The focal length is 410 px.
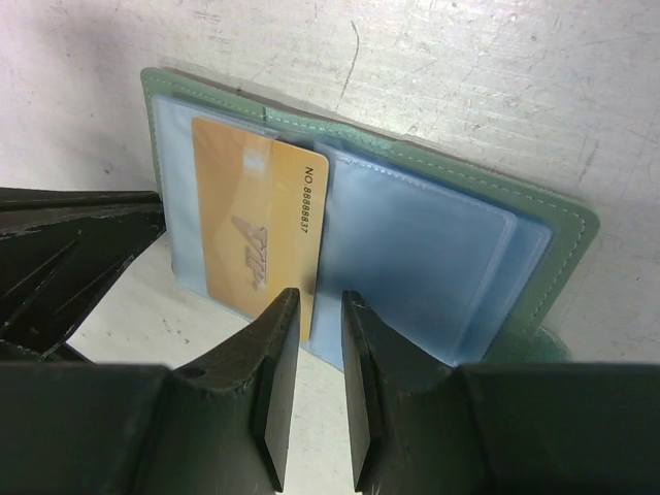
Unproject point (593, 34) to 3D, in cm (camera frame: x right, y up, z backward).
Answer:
(5.8, 4.6, -8.7)

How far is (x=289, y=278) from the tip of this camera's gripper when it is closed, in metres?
0.017

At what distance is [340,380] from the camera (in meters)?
0.188

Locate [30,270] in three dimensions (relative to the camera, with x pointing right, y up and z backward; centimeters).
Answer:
(-11.6, -1.0, -15.6)

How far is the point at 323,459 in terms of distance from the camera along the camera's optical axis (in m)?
0.230

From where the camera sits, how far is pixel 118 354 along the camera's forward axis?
1.045ft

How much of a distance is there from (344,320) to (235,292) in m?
0.074

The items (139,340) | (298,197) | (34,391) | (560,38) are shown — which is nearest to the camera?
(34,391)

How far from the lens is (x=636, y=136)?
0.092 meters

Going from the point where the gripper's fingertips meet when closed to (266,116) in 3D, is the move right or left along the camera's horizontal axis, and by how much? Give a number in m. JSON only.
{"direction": "left", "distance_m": 0.018}

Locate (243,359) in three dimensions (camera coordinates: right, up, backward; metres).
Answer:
(-0.017, -0.023, -0.081)

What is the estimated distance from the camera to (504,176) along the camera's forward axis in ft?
0.361

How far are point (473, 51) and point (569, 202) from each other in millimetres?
46

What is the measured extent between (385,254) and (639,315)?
72mm

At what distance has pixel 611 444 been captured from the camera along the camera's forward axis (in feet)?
0.098

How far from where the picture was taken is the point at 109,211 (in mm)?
168

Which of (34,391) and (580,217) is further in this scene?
(580,217)

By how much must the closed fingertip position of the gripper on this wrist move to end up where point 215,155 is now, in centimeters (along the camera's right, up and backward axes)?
(-3.9, 5.2, -0.1)

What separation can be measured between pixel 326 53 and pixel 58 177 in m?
0.199

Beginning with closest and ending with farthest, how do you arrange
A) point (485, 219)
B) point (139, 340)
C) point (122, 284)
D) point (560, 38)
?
point (560, 38)
point (485, 219)
point (122, 284)
point (139, 340)

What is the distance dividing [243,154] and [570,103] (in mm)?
99

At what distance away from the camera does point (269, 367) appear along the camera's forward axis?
76mm

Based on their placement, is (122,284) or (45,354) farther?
(122,284)

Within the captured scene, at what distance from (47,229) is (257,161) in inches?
3.39

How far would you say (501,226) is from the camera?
111mm

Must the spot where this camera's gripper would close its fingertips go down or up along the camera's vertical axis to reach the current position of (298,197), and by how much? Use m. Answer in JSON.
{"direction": "up", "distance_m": 0.035}
